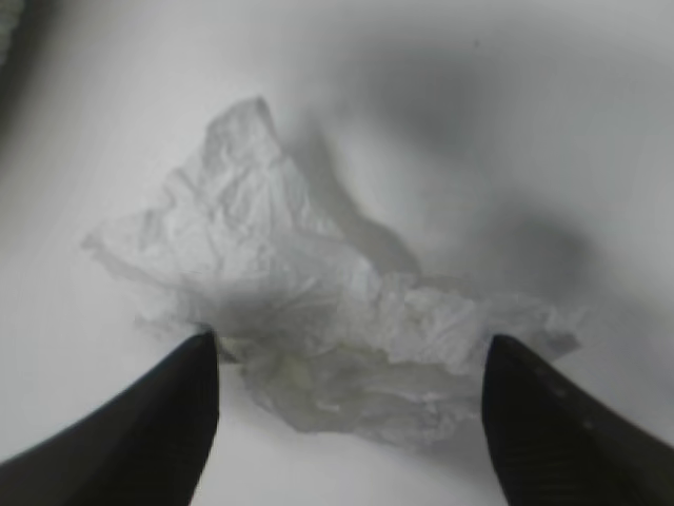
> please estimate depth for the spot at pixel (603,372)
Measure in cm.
14.8 centimeters
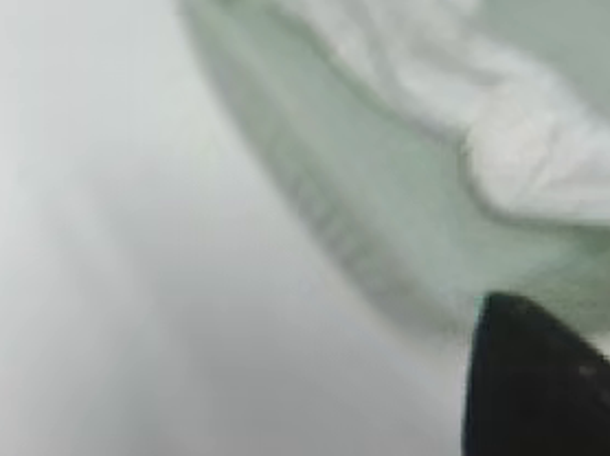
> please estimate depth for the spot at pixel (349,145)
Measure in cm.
32.5 centimeters
